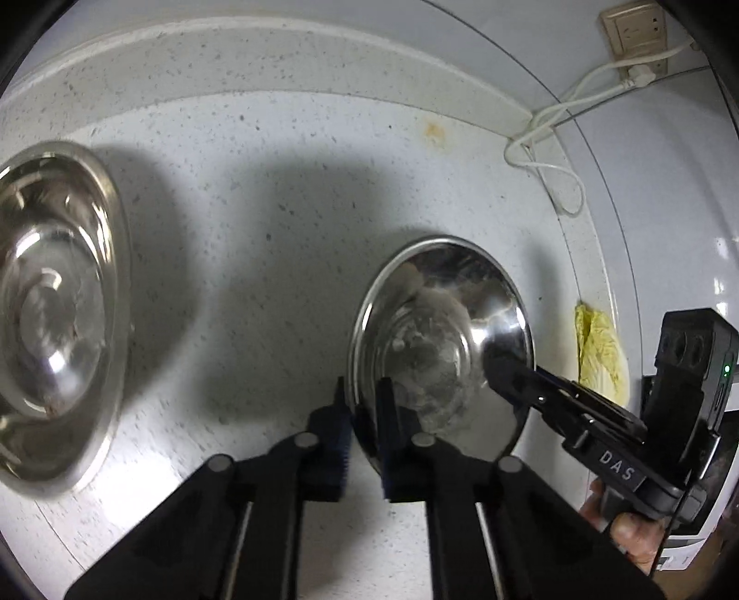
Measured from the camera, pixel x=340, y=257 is 131mm away.
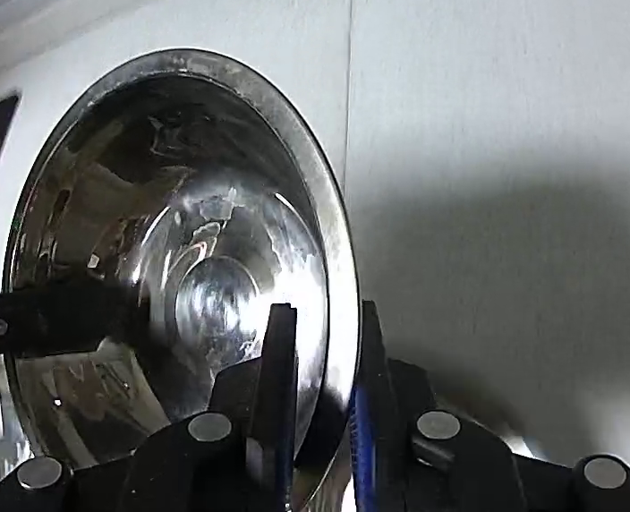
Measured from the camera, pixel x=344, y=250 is 106mm away.
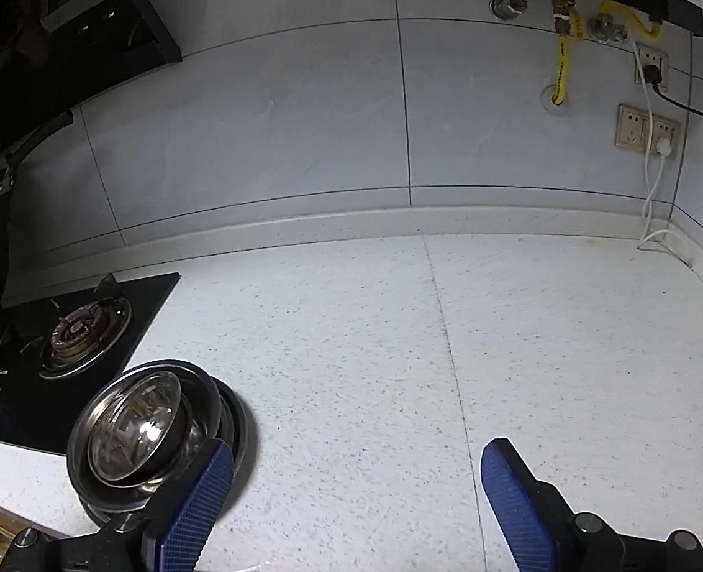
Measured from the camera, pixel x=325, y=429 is 348mm away.
